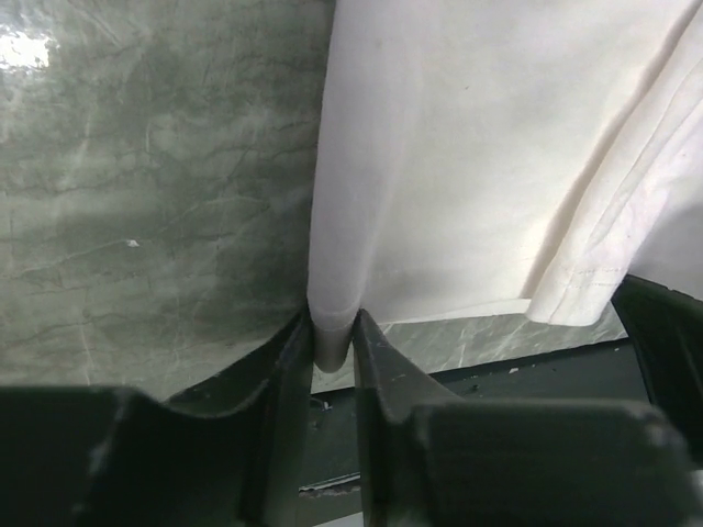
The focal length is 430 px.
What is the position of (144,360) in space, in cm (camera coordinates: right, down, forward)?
(-6.7, 3.1, 13.9)

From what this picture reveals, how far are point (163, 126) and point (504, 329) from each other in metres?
0.167

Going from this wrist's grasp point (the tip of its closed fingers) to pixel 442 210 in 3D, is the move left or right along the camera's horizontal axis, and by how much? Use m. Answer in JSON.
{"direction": "right", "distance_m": 0.035}

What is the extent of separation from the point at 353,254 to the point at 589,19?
89 millimetres

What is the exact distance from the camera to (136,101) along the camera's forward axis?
9.2cm

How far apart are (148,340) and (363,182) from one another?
0.083 metres

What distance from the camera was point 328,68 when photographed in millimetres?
101

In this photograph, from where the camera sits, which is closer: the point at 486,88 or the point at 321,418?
the point at 486,88

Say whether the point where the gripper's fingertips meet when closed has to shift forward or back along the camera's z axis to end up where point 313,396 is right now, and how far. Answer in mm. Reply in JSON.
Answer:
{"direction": "forward", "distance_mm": 33}

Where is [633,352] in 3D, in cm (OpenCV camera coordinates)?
(17.6, 5.4, 26.5)

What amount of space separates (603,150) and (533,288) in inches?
2.24

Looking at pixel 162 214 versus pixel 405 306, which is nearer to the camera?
pixel 162 214

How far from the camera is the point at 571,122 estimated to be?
129mm

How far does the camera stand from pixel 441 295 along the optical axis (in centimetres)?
16.2

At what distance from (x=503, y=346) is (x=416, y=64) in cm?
15.0

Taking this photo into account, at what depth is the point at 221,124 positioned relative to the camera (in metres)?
0.101

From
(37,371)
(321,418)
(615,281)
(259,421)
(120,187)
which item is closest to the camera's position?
(259,421)

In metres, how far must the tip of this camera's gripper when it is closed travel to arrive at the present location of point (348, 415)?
0.070

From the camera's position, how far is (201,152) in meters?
0.104

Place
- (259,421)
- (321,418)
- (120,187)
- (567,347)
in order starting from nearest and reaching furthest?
(259,421) → (120,187) → (321,418) → (567,347)

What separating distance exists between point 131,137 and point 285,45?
0.132ft

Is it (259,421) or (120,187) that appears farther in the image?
(120,187)

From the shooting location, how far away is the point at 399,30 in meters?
0.098

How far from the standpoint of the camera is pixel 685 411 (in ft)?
0.556

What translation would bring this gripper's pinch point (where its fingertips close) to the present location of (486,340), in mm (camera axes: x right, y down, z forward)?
(70, 17, 52)

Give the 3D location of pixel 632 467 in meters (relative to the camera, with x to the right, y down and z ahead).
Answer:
(0.020, 0.014, 0.030)

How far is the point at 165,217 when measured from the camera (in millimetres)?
111
